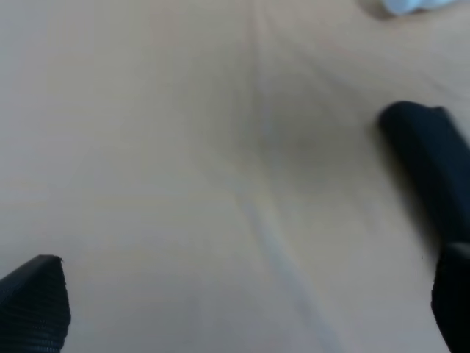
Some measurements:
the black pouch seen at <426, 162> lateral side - Right.
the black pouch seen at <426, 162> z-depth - 40 cm.
